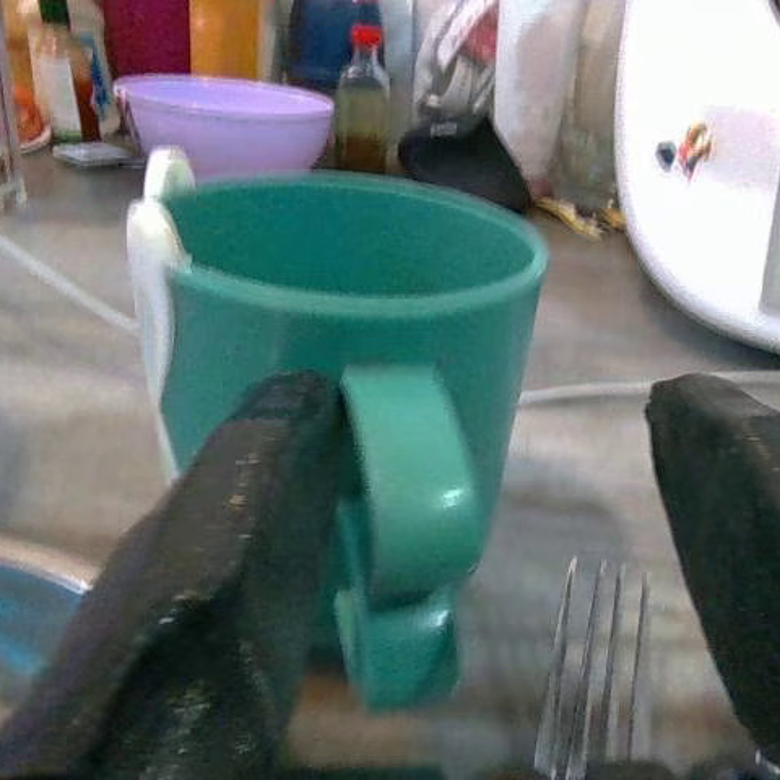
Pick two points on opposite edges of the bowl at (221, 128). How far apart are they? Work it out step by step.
Physical size ≈ 12.2 cm
Endpoints: (127, 121), (326, 137)
Size in the image = √((326 - 127)² + (137 - 121)²) = 200 px
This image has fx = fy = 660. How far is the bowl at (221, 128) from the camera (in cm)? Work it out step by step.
Depth = focal length × physical size / size in the image = 660 × 12.2 / 200 = 40.3 cm
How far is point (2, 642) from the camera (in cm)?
12.2
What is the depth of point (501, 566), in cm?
18.0
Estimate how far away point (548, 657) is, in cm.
15.6
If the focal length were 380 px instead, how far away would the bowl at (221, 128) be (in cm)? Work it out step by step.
Depth = focal length × physical size / size in the image = 380 × 12.2 / 200 = 23.2 cm
